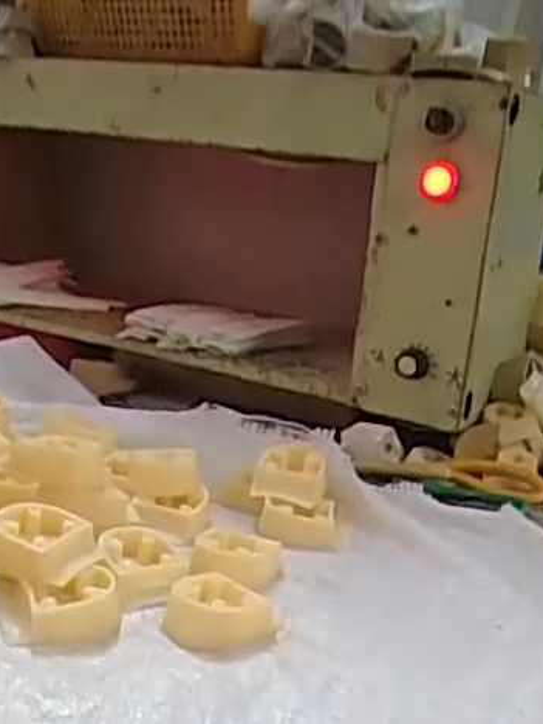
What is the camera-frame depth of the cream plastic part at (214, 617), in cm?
52.3
